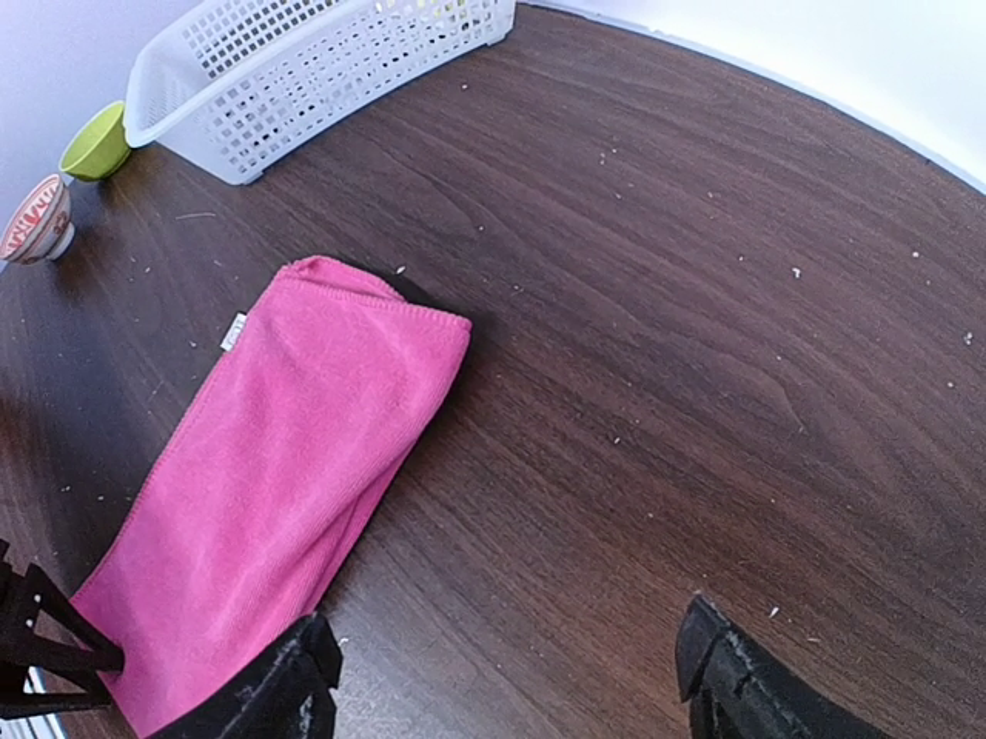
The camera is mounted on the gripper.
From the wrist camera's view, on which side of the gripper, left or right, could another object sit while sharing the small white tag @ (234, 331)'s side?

Left.

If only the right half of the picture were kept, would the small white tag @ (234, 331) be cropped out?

Yes.

